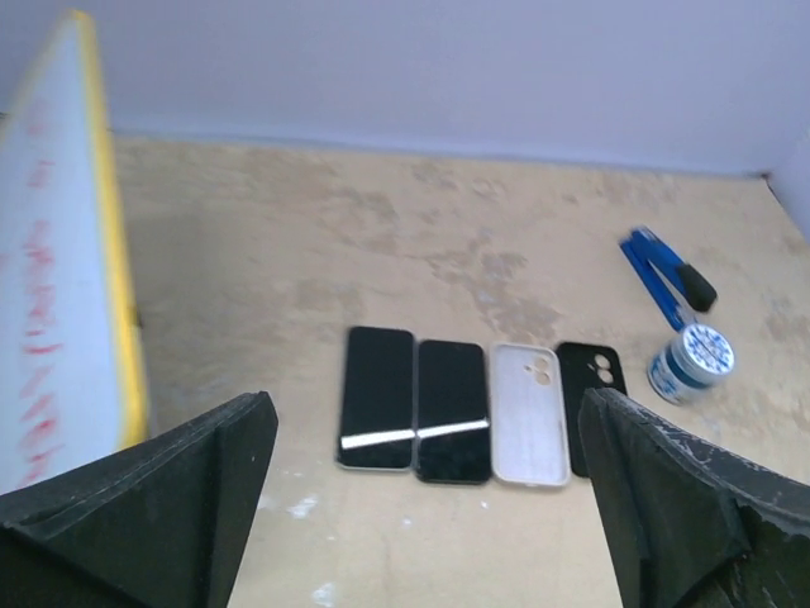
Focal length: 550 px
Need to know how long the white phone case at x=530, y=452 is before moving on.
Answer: 148 mm
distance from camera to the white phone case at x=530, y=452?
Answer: 522 mm
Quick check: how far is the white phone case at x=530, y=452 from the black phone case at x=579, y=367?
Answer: 120 mm
